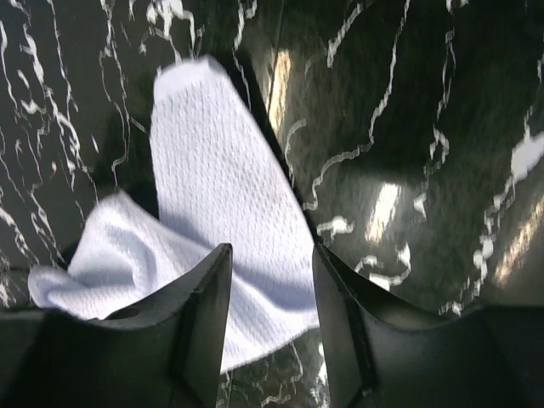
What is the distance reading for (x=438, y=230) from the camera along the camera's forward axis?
17.8cm

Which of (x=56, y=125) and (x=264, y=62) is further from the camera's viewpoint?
(x=56, y=125)

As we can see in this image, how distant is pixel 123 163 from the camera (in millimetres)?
242

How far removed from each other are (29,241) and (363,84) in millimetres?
364

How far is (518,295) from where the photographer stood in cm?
17.8

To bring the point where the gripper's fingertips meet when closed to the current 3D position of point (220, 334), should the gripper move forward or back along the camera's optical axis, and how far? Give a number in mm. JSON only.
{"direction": "back", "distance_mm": 29}

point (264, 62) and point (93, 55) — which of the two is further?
point (93, 55)

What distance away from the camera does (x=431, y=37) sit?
0.462 feet

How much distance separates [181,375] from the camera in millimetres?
71

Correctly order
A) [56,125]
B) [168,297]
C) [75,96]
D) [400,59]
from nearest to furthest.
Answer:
[168,297]
[400,59]
[75,96]
[56,125]

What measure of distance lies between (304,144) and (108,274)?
0.690 ft

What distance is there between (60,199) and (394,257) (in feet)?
0.913

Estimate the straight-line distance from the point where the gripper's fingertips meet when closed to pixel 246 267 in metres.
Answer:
0.084

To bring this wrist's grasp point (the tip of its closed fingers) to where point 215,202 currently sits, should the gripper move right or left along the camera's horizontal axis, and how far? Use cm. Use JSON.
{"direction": "left", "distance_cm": 3.8}

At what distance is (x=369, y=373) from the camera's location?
6.4cm

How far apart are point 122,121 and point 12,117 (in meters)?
0.116

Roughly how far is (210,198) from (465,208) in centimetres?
14.9

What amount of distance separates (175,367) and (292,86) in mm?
144

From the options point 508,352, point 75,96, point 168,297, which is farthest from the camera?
point 75,96

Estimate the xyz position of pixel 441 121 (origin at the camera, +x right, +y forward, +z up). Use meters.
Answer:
(0.077, 0.154, 0.040)

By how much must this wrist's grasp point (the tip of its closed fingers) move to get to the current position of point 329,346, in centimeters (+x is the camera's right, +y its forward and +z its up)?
(1.9, -4.1, -2.6)

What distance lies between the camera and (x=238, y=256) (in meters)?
0.229

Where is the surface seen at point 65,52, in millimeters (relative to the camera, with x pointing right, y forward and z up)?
(-137, 215, 102)

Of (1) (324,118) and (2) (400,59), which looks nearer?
(2) (400,59)

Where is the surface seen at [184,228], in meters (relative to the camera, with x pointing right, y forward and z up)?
(-0.063, 0.233, -0.014)

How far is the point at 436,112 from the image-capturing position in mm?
153

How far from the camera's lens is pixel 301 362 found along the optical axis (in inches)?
10.65
